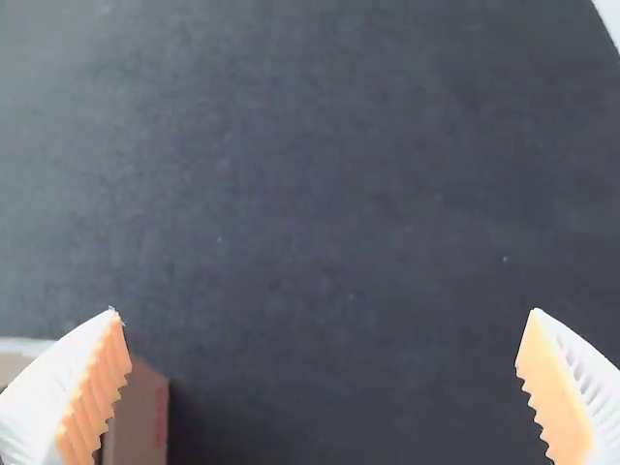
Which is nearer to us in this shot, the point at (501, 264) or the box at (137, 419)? The closer one is the box at (137, 419).
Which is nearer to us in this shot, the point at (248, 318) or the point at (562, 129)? The closer one is the point at (248, 318).
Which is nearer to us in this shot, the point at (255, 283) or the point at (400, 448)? The closer one is the point at (400, 448).
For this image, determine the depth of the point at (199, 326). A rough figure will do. 373 mm from the camera.
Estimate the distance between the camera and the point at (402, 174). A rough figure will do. About 421 mm.
